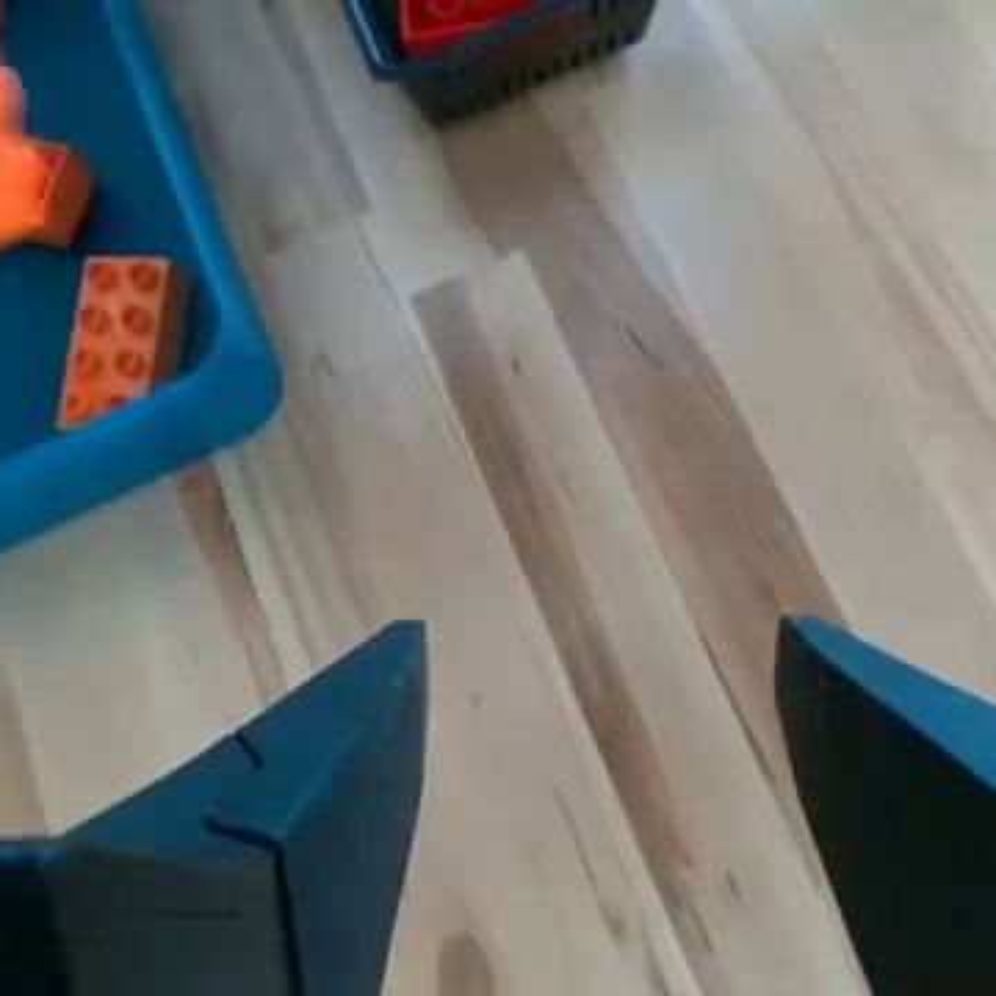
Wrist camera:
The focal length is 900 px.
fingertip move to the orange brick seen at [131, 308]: 0.147 metres to the left, 0.009 metres up, 0.216 metres forward.
